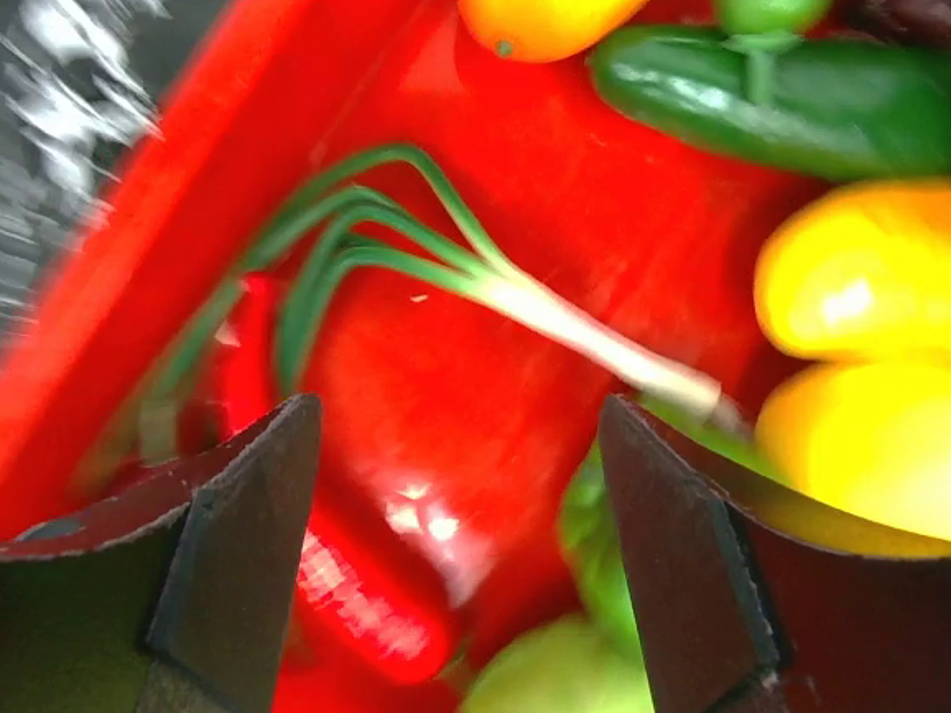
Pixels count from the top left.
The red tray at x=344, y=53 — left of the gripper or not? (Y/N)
Y.

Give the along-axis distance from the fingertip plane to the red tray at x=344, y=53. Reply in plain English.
The forward offset of the red tray at x=344, y=53 from the gripper's fingertips along the gripper's axis is 0.115 m.

